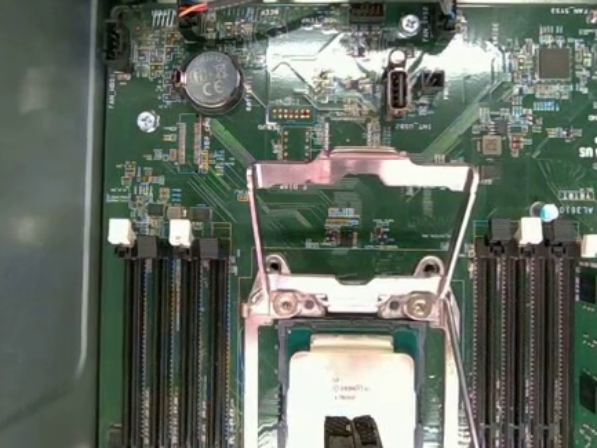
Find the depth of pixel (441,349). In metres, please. 0.190 metres
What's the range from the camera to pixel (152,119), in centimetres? 19.7 centimetres
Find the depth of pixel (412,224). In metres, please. 0.194 metres
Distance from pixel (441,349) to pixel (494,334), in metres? 0.019 metres
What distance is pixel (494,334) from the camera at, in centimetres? 18.9 centimetres
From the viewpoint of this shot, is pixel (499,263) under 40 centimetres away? yep
